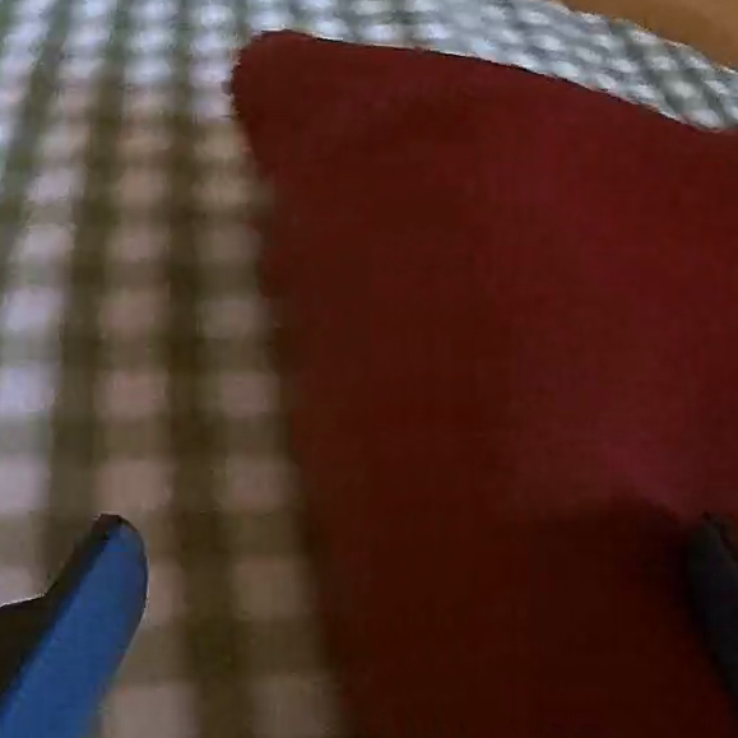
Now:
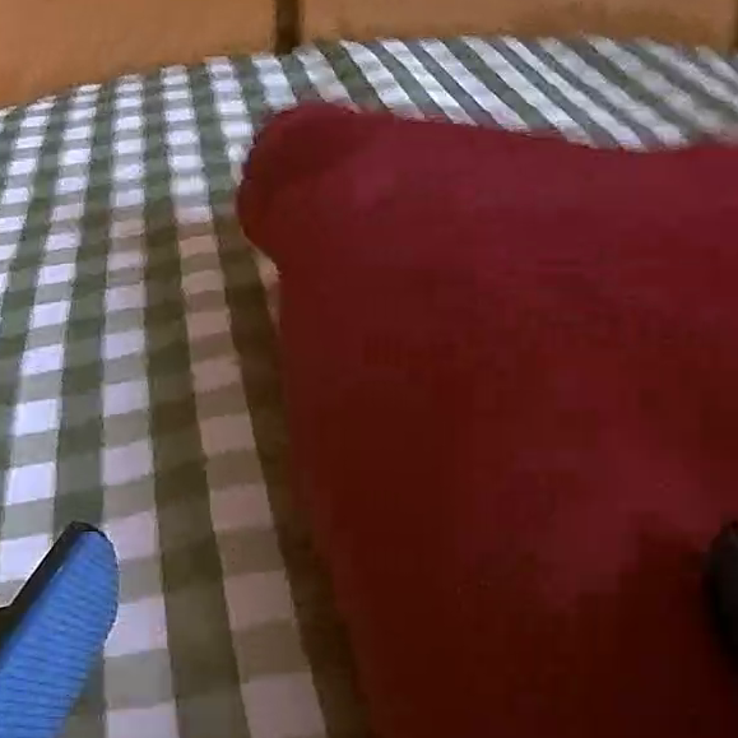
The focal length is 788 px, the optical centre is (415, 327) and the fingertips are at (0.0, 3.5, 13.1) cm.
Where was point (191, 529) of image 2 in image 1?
[190, 481]
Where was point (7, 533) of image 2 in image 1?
out of view
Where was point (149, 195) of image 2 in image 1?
[171, 73]
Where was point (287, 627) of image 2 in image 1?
[288, 607]
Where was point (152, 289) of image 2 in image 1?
[161, 186]
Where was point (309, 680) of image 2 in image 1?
[306, 658]
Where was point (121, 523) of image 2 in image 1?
[119, 467]
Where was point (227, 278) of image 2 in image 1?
[245, 192]
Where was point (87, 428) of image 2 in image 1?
[83, 340]
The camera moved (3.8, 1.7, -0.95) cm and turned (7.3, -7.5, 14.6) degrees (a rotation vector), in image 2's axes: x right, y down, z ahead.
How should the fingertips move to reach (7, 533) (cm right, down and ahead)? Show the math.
Same point in image 1: out of view, so can't triangulate
Depth ≈ 16.8 cm
Right of the camera ≈ -9.9 cm
Down from the camera ≈ 5.0 cm
Offset = (right, down, depth) - fingertips = (-9.9, 5.0, 16.8) - (0.0, 3.5, 13.1) = (-9.9, 1.5, 3.7) cm
Would closing now pinch that exact spot? no
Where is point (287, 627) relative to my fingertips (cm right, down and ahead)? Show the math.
Same point in image 1: (288, 607)
Lens distortion: significant, but it mostly cancels in the depth
Corrected for the turn = (288, 607) rotated by (-7.3, 7.5, -14.6) degrees = (478, 734)
Parallax in x = 478 - 287 = 191 px
Pixels from centre = 478 - 415 = 63 px
Depth = (focal length · move right - pixels from centre · move ahead) / parallax = (788 · 3.8 - 63 · (-0.95)) / 191 = (2994.4 - (-59.85)) / 191 = 3054.25 / 191 = 16.0 cm
Right of the camera ≈ -2.8 cm
Down from the camera ≈ 6.5 cm
Offset = (right, down, depth) - fingertips = (-2.8, 6.5, 16.0) - (0.0, 3.5, 13.1) = (-2.8, 3.0, 2.9) cm
Would closing now pinch that exact spot? no
